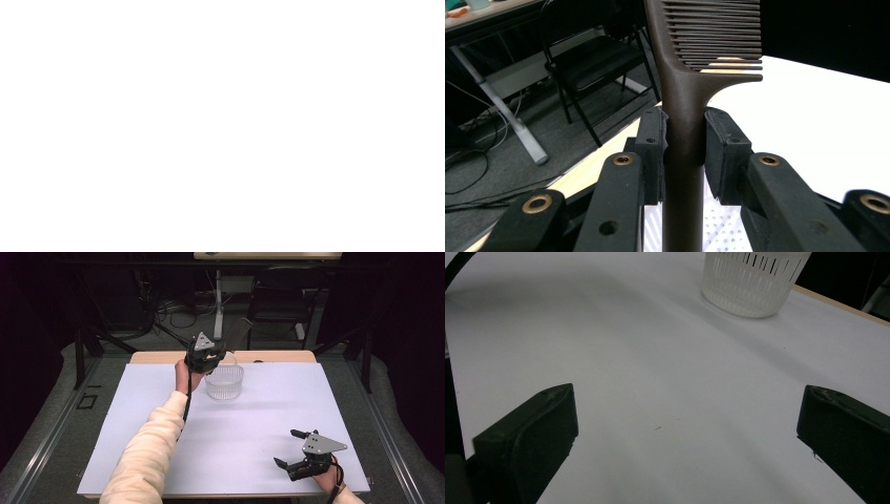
- How far off is the dark brown comb located at 683,99 from whoever took this picture?
A) 7.0 inches
B) 3.9 inches
- B) 3.9 inches
- Depth estimate for the spot at pixel 496,107, please.
A) 122.2 inches
B) 60.6 inches
- B) 60.6 inches
- Which is at a greater distance from the camera, the spot at pixel 619,121 or the spot at pixel 591,14?
A) the spot at pixel 619,121
B) the spot at pixel 591,14
- A) the spot at pixel 619,121
- Pick the farther one: the spot at pixel 619,71 or the spot at pixel 465,180.
A) the spot at pixel 465,180
B) the spot at pixel 619,71
- A) the spot at pixel 465,180
